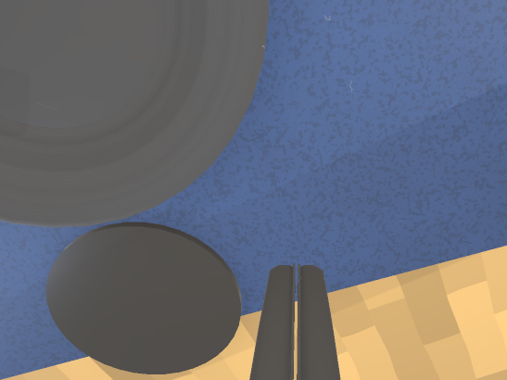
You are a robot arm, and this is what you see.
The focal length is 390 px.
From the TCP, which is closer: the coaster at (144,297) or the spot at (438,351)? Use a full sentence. Given the coaster and the spot at (438,351), the closer one to the gripper is the coaster.
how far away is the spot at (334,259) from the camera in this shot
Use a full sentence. Relative to the camera, the spot at (334,259) sits at a depth of 19.3 cm.
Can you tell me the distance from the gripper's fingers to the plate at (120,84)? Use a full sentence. The gap from the gripper tips to the plate is around 10.0 cm.
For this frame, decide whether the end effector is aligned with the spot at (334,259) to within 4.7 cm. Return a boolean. False
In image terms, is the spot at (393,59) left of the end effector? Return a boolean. False
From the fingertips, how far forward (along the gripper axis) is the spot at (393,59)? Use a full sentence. In the pointing direction, the distance still to close between the jaws and the spot at (393,59) is 8.0 cm.
